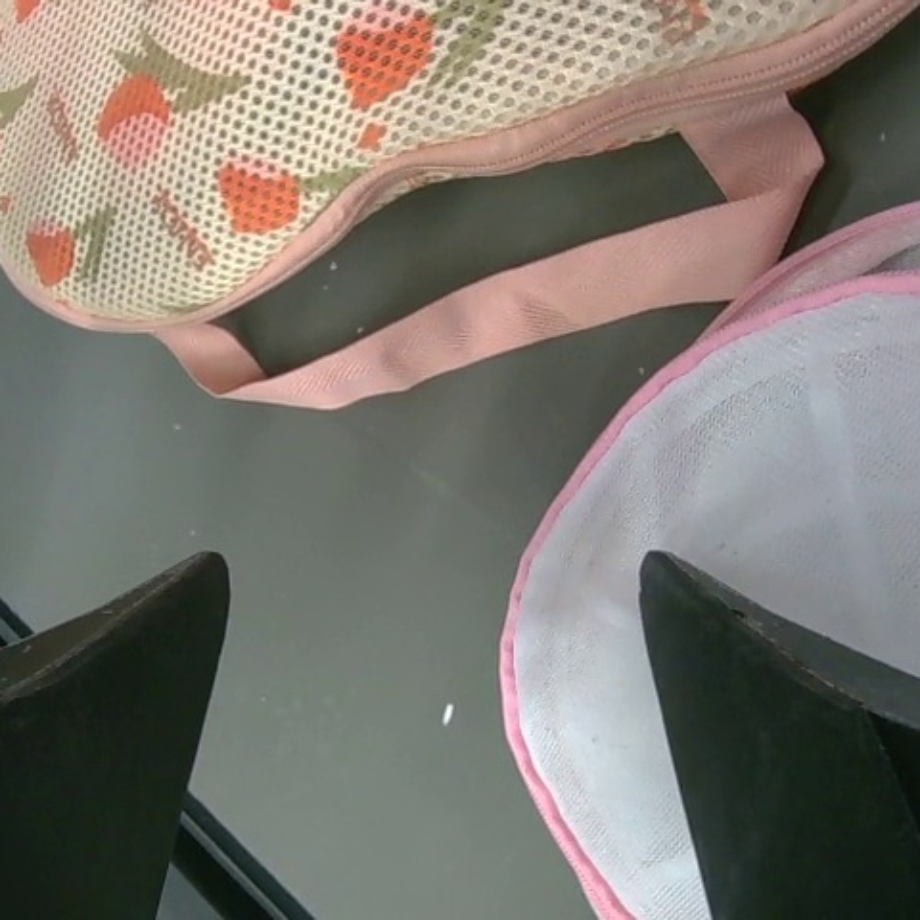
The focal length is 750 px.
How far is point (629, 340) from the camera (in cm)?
18.7
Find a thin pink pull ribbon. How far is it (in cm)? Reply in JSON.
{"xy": [702, 257], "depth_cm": 16.5}
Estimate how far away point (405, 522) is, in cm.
23.2
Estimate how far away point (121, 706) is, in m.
0.098
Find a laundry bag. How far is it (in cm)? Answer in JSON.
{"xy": [165, 154], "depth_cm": 18.5}
